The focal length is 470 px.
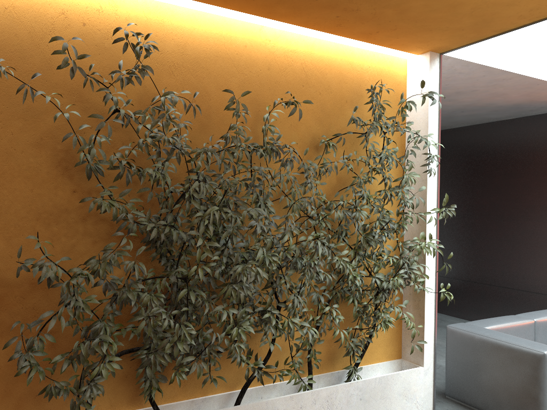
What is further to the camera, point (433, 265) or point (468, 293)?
point (468, 293)

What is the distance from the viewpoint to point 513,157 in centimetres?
666

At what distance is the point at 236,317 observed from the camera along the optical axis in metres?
3.03

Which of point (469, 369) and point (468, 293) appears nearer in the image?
point (469, 369)

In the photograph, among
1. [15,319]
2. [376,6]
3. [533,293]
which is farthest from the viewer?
[533,293]

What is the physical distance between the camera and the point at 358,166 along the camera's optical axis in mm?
3855

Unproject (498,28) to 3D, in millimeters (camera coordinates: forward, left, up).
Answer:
(3382, -1607, 1260)

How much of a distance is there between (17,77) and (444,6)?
261 cm

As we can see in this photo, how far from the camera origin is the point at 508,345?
3745 millimetres

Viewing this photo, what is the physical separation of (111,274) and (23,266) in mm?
689

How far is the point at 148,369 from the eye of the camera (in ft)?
9.41

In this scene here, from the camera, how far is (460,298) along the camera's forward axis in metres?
7.40

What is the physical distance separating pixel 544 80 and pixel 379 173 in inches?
92.6

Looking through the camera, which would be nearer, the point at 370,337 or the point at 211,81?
the point at 211,81

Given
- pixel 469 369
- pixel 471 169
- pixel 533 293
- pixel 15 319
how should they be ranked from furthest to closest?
pixel 471 169, pixel 533 293, pixel 469 369, pixel 15 319

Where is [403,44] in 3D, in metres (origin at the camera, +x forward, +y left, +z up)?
(3.74, -1.03, 1.27)

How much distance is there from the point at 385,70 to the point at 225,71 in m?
1.48

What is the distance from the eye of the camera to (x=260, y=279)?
2847 millimetres

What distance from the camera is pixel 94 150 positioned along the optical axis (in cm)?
268

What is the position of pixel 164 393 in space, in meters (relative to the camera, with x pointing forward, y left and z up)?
(3.07, 0.71, -1.22)

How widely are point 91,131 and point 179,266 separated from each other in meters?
0.97

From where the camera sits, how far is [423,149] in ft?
12.9

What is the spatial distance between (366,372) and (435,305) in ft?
2.62
